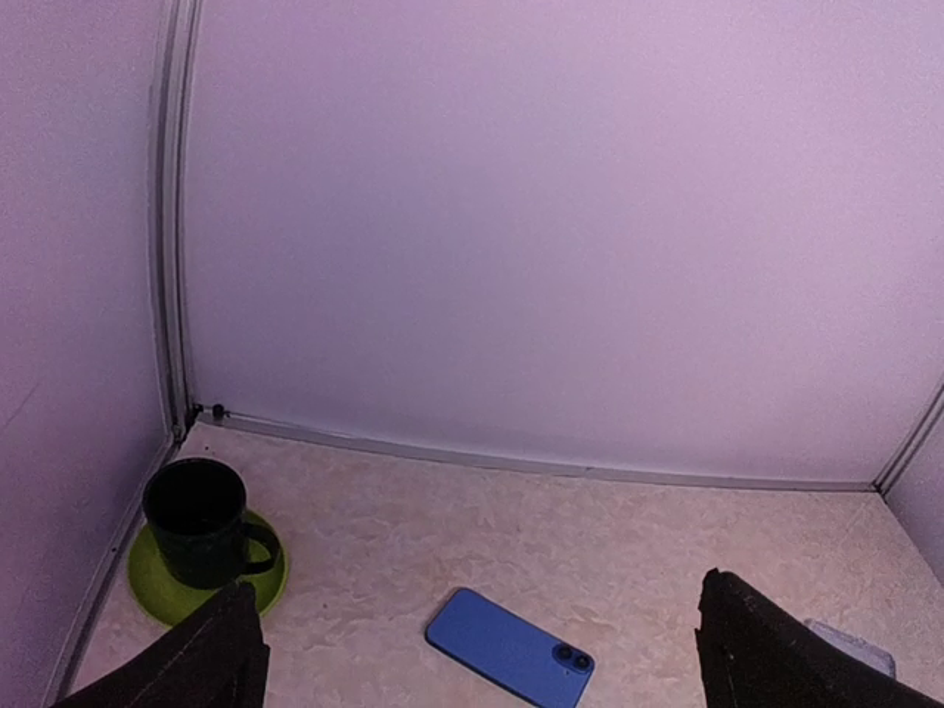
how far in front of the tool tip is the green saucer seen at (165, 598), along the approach 6.8 in along the approach axis.
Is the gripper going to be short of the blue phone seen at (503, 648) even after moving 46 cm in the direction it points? no
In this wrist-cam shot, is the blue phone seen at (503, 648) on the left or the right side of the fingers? My answer: right.
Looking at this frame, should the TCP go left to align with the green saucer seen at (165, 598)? yes
